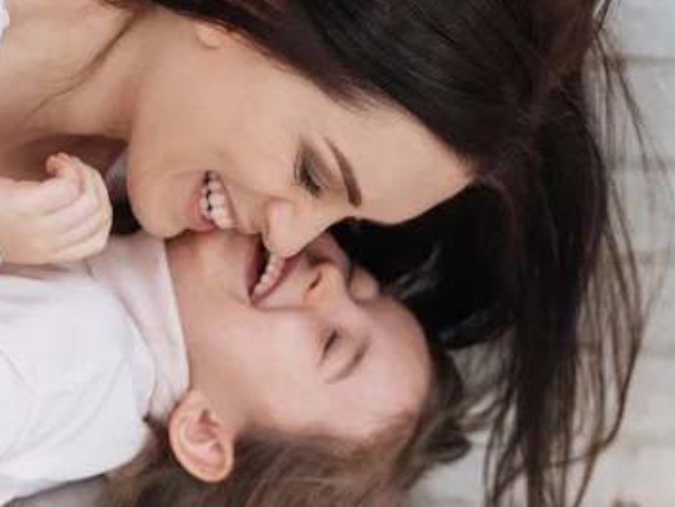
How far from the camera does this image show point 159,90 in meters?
1.32

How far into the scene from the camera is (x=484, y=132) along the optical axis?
1.29m

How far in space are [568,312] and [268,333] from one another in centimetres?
35

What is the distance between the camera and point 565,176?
1519mm

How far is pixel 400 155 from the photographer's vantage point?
4.15ft

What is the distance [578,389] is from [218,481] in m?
0.44

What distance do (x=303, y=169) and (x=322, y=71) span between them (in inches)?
3.8

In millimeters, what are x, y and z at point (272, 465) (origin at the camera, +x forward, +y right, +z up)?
(1516, -68, -222)

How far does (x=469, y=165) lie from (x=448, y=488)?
654mm

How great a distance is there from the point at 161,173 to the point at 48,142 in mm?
182

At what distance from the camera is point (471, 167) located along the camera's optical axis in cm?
133

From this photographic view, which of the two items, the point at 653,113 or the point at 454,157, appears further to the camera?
the point at 653,113

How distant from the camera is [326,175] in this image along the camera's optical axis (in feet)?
4.20

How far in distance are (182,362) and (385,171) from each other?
14.5 inches

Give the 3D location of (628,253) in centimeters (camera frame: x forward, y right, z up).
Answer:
(159, 32, 0)

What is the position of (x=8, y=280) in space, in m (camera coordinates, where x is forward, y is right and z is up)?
(1.39, -0.32, -0.03)

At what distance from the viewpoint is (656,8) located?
1497 millimetres

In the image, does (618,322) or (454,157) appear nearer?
(454,157)

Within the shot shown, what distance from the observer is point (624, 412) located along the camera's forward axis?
1.69 metres

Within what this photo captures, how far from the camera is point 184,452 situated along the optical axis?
1515mm
